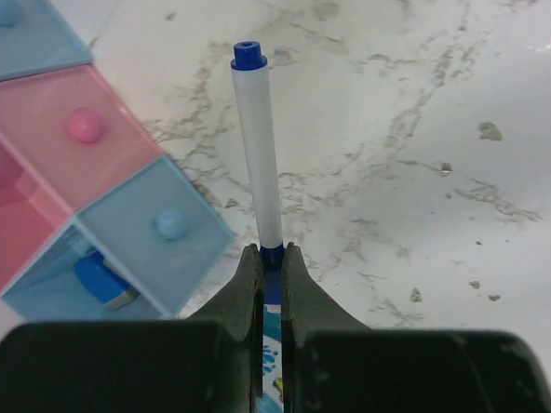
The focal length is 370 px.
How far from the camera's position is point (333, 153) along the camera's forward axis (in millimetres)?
195

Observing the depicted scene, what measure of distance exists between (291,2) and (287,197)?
103mm

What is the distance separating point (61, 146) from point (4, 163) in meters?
0.115

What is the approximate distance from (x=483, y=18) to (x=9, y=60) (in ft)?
0.744

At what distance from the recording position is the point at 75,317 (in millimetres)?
309

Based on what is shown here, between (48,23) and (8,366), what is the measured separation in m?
0.248

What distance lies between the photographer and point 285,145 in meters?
0.205

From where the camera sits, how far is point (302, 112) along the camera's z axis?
0.191 metres

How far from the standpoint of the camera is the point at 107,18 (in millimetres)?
211

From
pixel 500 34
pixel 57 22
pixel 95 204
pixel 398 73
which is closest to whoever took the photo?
pixel 500 34

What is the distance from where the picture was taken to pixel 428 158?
0.578 ft

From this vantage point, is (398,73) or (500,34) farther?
(398,73)

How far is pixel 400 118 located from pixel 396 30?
0.127 feet

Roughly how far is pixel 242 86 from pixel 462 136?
0.114 m

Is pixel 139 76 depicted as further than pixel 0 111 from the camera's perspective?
Yes

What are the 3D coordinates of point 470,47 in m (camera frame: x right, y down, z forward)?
(0.081, -0.066, 0.149)

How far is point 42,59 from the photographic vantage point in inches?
8.07

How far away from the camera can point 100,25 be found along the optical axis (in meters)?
0.216

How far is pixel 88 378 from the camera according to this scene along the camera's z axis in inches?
1.24

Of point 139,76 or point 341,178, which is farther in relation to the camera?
point 139,76

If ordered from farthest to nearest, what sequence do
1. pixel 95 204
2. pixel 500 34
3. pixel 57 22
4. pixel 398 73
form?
pixel 57 22 → pixel 95 204 → pixel 398 73 → pixel 500 34

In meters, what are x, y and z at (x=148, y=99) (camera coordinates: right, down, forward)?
(-0.079, -0.067, 0.227)

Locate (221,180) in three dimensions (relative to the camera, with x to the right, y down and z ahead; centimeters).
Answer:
(-3.4, -1.6, 23.4)
